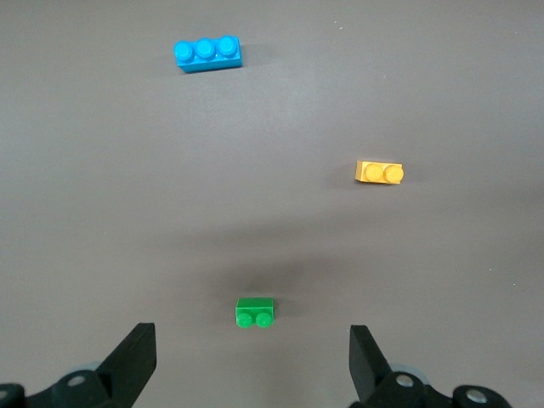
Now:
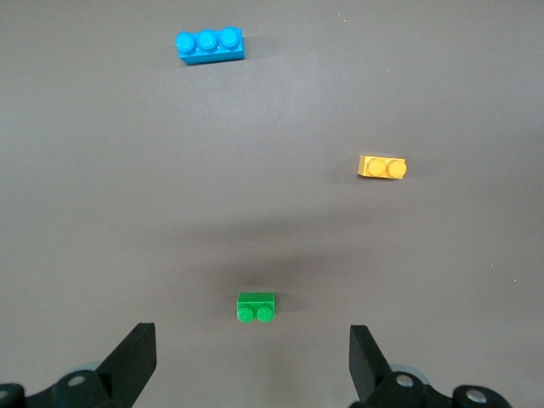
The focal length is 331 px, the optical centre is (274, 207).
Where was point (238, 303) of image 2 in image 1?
[237, 309]
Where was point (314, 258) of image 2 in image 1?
[313, 263]
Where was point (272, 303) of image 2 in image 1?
[271, 308]
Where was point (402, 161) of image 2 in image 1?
[399, 166]
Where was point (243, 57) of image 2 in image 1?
[241, 65]
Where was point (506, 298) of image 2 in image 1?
[505, 302]
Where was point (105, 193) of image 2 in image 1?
[105, 199]
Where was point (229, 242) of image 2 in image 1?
[228, 248]
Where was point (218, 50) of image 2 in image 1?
[216, 58]
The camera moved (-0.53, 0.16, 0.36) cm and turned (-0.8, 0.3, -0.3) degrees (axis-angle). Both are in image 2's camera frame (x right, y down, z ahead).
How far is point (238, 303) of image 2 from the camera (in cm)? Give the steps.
Same point in image 1: (237, 309)
Lens distortion: small
Corrected for the turn = (237, 309) rotated by (0.8, -0.3, 0.3) degrees = (235, 304)
Parallax in x = 235 - 238 = -3 px, too small to triangulate
Depth: about 54.9 cm
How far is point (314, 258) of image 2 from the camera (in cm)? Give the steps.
Same point in image 1: (313, 263)
Lens distortion: small
Corrected for the turn = (313, 263) rotated by (0.8, -0.3, 0.3) degrees = (311, 258)
Parallax in x = 311 - 314 = -3 px, too small to triangulate
Depth: about 57.4 cm
